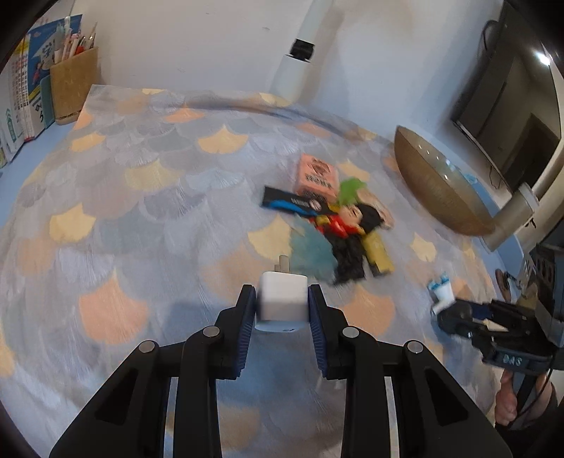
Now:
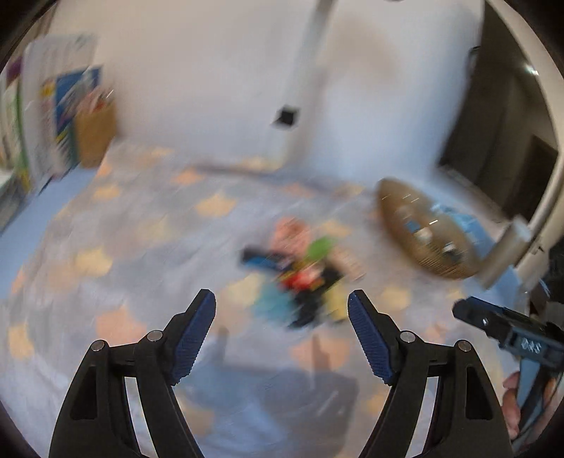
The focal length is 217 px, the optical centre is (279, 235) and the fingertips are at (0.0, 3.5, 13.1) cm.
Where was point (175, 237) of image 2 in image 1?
[174, 180]
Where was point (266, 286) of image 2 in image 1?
[296, 235]
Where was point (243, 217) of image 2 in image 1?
[255, 154]
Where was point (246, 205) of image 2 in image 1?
[258, 141]
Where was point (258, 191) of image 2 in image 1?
[270, 127]
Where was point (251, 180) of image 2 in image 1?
[259, 116]
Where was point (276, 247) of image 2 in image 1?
[301, 187]
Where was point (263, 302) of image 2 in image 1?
[295, 254]
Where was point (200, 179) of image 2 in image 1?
[199, 115]
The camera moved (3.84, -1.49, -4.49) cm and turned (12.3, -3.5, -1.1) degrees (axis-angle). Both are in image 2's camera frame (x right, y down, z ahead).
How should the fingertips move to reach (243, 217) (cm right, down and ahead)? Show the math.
Same point in image 1: (255, 154)
Lens distortion: small
Without the rotation = (255, 154) rotated by (-12.3, 3.5, 1.1) degrees = (270, 204)
Shift in x = 270 - 243 = 27 px
Pixels from centre = 270 - 279 = -9 px
Depth = (focal length * move right - pixels from centre * move ahead) / shift = (217 * 3.84 - (-9) * (-4.49)) / 27 = (833.28 - 40.41) / 27 = 792.87 / 27 = 29.4 cm
Right of the camera = (x - centre x) * depth / focal length = (243 - 279) * 29.4 / 217 = -4.9 cm
Down from the camera = (y - centre y) * depth / focal length = (217 - 235) * 29.4 / 217 = -2.4 cm
From the fingertips = (right, down, depth) - fingertips = (-4.9, -2.4, 29.4) - (0.0, 3.5, 13.1) = (-4.9, -5.9, 16.3) cm
If I closed now, would that point be between the fingertips? no
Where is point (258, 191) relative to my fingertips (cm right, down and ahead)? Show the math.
Same point in image 1: (270, 127)
Lens distortion: small
Without the rotation = (270, 127) rotated by (-12.3, 3.5, 1.1) degrees = (285, 180)
Shift in x = 285 - 258 = 27 px
Pixels from centre = 285 - 279 = 6 px
Depth = (focal length * move right - pixels from centre * move ahead) / shift = (217 * 3.84 - 6 * (-4.49)) / 27 = (833.28 - (-26.94)) / 27 = 860.22 / 27 = 31.9 cm
Right of the camera: about -3.0 cm
Down from the camera: about -6.6 cm
From the fingertips = (right, down, depth) - fingertips = (-3.0, -6.6, 31.9) - (0.0, 3.5, 13.1) = (-3.0, -10.1, 18.8) cm
If I closed now, would that point be between the fingertips? no
